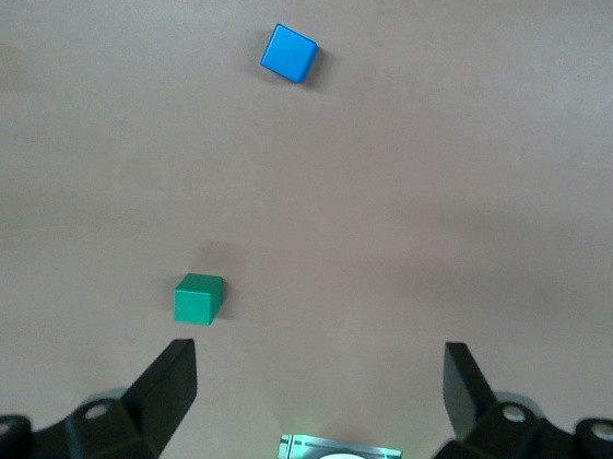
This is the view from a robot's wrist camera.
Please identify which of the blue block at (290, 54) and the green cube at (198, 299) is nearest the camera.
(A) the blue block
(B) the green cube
A

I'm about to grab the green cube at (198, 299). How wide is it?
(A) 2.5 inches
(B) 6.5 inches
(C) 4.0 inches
A

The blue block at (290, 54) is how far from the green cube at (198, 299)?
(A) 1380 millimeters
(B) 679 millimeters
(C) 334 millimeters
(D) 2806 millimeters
C

